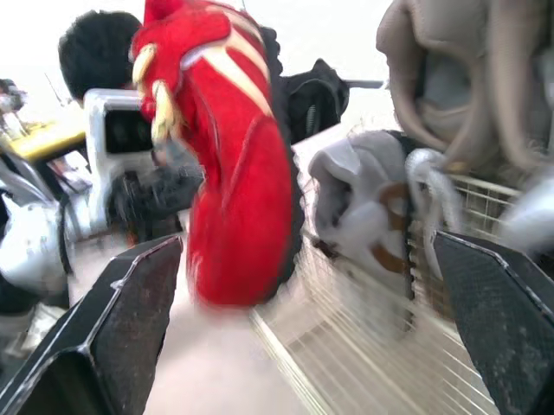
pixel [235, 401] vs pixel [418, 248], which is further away pixel [235, 401]
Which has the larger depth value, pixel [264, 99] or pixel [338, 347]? pixel [338, 347]
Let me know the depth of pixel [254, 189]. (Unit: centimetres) 12.9
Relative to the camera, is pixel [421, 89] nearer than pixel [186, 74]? no
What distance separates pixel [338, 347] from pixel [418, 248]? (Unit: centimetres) 15.9
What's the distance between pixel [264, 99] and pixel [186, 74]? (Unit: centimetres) 3.4
